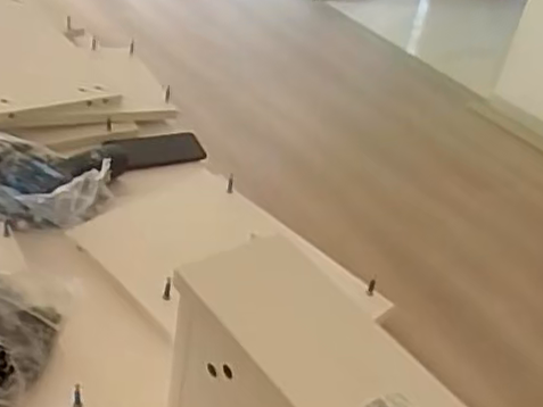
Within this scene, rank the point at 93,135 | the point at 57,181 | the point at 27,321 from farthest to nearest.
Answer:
the point at 93,135, the point at 57,181, the point at 27,321

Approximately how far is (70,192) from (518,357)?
1.874m

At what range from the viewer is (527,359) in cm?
247.8

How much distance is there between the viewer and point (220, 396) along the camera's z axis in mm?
632

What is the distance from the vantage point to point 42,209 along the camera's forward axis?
99.4cm

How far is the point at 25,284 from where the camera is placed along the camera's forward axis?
82.3cm

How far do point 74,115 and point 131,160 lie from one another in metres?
0.145

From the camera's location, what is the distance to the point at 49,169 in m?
1.034

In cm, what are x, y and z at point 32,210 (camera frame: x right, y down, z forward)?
(-34.3, 1.2, 99.7)

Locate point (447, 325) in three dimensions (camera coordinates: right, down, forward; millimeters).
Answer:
(540, 382, 2448)

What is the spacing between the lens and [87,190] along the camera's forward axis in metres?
1.001

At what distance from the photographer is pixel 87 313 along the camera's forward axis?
85.2cm

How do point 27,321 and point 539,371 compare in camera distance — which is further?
point 539,371

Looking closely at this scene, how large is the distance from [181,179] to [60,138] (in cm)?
25.0

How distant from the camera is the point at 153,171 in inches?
48.44

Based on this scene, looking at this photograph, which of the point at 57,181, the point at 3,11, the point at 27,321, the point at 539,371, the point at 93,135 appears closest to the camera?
the point at 27,321

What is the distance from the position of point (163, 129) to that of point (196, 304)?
2.753ft

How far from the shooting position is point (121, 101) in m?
1.330

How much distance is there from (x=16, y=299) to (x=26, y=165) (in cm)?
28.8

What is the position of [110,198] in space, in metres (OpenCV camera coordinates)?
(-0.250, -0.008, 1.098)

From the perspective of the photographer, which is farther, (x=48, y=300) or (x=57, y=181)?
(x=57, y=181)

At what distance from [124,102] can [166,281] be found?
0.515m
